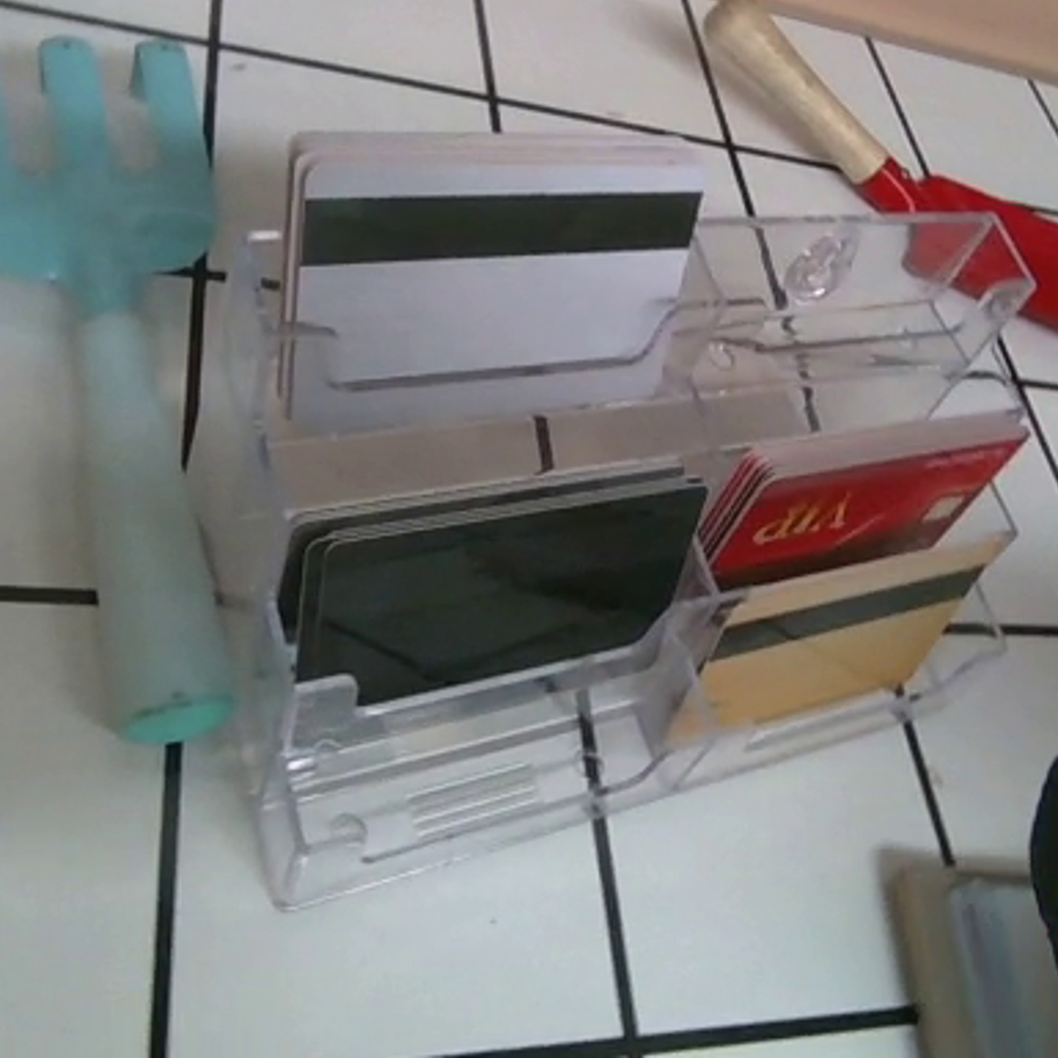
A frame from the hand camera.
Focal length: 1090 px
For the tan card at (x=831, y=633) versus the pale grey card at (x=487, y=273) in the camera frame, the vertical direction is down.
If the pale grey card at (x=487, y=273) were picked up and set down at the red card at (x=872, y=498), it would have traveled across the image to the right.
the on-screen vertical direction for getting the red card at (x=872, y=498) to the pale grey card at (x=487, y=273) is up
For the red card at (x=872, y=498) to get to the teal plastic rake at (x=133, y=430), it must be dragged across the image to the left.
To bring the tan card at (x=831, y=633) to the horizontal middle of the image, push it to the left.
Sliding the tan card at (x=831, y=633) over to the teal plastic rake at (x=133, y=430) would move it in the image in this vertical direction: up.
